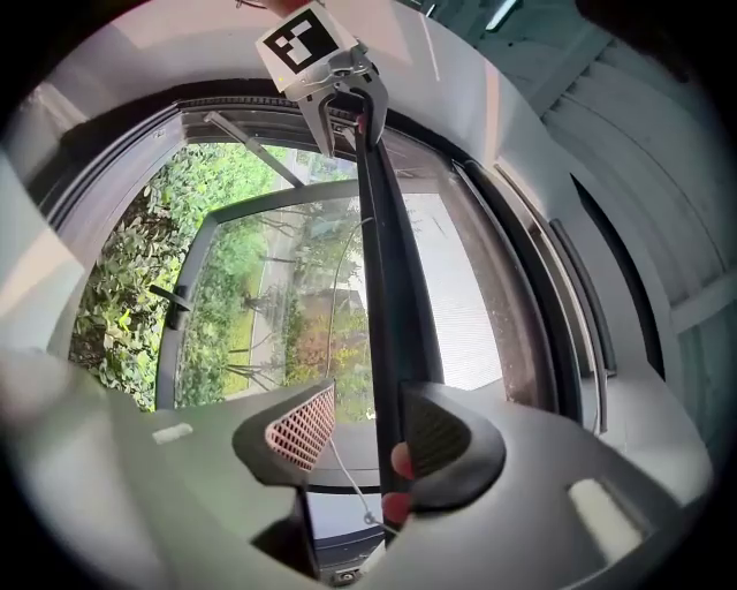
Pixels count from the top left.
Question: Which is the closer of the two, pixel 319,436 or the bar at 385,264? Answer in a sentence.
Answer: It's pixel 319,436.

Question: Can you estimate how far pixel 318,248 is from the bar at 385,264? Round it. Tell me briefly.
Answer: roughly 0.32 m

Question: Tell me the distance from the camera to pixel 411,171. Round it. Answer in a sentence.
Answer: It's 0.42 m away.

Question: Need depth of pixel 291,235 from the camera. Round it. Answer in a sentence.
Answer: It's about 0.42 m away.

Question: I'd like the distance from the camera to pixel 318,248. Round it. Answer in a sentence.
Answer: It's 0.40 m away.

Question: Guess how far pixel 521,237 is from the lens. Round it. Answer in a sentence.
Answer: The depth is 0.27 m.

Question: Compute the depth of pixel 484,239 in camera coordinates. Round it. Answer in a sentence.
Answer: Its depth is about 0.33 m.

Question: Depth to pixel 402,279, please. Round it. Tell me briefly.
Answer: Depth: 0.11 m.

